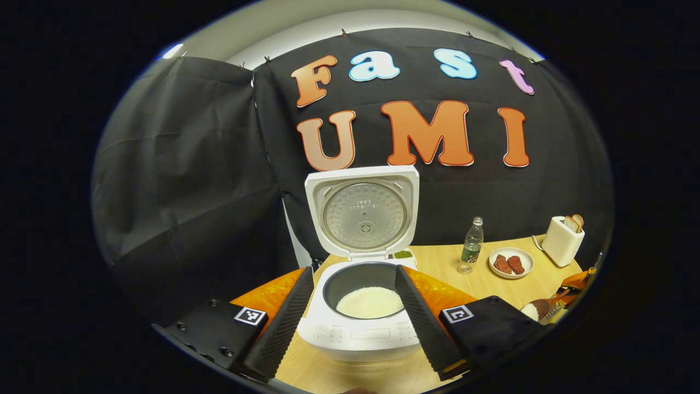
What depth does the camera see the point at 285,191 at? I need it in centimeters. 104.7 cm
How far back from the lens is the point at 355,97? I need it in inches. 26.4 in
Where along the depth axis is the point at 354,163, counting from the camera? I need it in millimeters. 784 mm
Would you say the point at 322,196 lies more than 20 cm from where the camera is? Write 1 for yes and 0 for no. 1
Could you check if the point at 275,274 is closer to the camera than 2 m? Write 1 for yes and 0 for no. 1
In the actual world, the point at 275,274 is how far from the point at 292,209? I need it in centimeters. 49.6 cm
